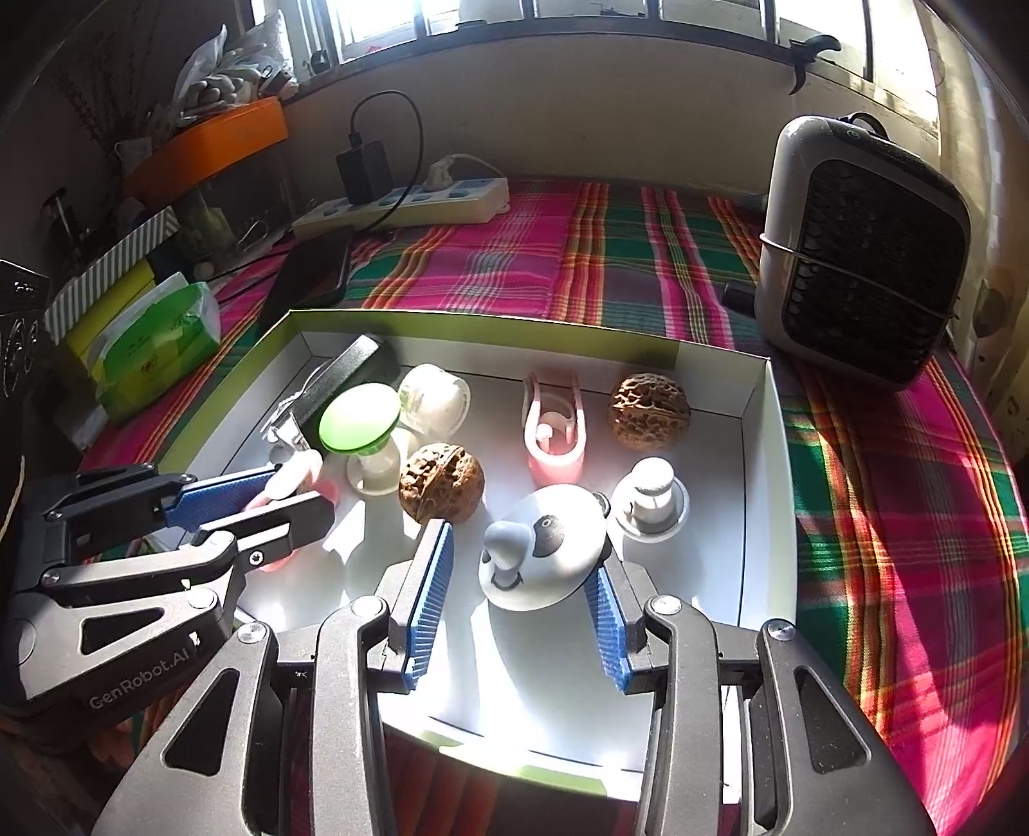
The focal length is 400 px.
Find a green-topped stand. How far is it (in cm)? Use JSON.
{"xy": [361, 418], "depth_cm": 13.8}
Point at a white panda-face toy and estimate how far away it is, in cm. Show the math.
Position in the image: (547, 554)
Edges: (485, 595), (600, 505)
Size in the image = √((600 − 485)² + (595 − 505)²) = 146 px
Physical size ≈ 3.8 cm
Depth = focal length × physical size / size in the image = 400 × 3.8 / 146 = 10.4 cm
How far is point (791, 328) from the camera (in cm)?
16.0
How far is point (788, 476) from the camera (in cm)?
9.6
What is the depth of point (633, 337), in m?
0.145
